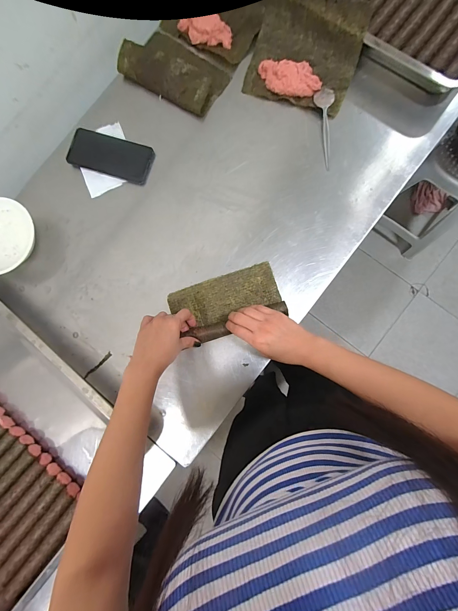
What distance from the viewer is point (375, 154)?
49.6 cm

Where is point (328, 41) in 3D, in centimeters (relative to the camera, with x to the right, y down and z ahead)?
(18.8, -49.7, 50.2)

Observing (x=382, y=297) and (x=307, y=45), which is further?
(x=382, y=297)

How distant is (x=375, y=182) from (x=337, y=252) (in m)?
0.148

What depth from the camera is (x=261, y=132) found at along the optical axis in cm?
51.6

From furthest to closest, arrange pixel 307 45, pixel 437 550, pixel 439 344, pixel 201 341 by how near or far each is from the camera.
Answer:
pixel 439 344 > pixel 307 45 > pixel 201 341 > pixel 437 550

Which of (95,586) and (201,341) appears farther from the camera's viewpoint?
(201,341)

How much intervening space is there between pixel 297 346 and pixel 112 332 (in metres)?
0.338

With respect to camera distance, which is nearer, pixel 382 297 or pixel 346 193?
pixel 346 193

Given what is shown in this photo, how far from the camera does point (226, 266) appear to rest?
1.636 feet

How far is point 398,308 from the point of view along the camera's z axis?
1225 millimetres

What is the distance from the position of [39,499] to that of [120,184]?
58.7 cm

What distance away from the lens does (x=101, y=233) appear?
1.708 ft

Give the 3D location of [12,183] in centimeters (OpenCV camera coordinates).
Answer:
(-45.0, -25.4, 55.3)

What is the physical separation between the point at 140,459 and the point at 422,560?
0.299m

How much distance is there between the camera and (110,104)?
21.43 inches

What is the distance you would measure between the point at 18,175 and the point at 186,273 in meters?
0.418

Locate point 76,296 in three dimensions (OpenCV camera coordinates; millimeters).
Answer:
(-290, -17, 508)

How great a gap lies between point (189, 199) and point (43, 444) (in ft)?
1.741

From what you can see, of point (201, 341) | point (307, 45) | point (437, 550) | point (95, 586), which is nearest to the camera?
point (437, 550)

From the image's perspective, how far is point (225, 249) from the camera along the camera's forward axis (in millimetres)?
502

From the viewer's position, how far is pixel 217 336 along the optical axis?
1.517 feet

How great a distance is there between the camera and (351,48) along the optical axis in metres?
0.491
